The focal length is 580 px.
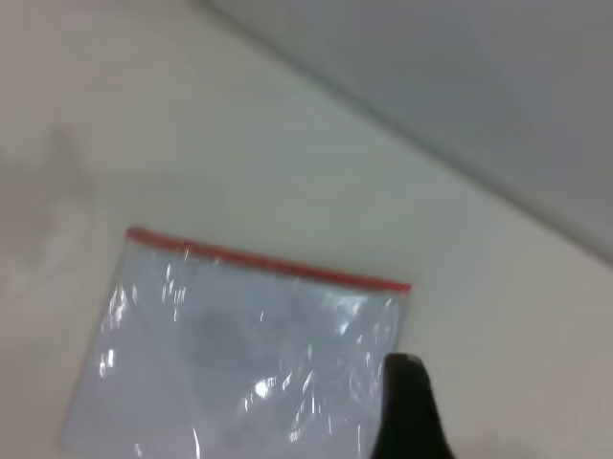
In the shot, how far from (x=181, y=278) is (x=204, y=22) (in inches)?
12.86

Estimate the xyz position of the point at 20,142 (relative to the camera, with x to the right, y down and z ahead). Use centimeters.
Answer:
(-33.5, -11.0, 70.2)

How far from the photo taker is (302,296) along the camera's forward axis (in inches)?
24.44

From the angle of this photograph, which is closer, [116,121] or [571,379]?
[571,379]

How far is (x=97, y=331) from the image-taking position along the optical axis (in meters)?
0.637

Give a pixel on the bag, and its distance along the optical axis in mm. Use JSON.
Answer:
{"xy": [249, 355], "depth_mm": 607}

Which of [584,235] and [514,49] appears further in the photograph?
[584,235]

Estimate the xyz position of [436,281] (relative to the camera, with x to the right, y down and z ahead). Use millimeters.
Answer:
(141, 49, 609)

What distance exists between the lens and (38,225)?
2.249ft

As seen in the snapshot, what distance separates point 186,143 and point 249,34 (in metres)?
0.154

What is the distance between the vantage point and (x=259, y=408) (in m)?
0.589

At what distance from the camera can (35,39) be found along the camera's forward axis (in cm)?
74.3

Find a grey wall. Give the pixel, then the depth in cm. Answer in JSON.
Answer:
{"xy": [478, 86], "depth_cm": 51.1}

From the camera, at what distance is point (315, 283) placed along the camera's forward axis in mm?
624

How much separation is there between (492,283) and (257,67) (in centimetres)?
37.4

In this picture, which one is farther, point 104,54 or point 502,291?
point 104,54

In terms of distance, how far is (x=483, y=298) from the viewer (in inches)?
23.53

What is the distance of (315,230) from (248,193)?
0.298ft

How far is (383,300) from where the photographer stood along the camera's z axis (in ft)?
1.998
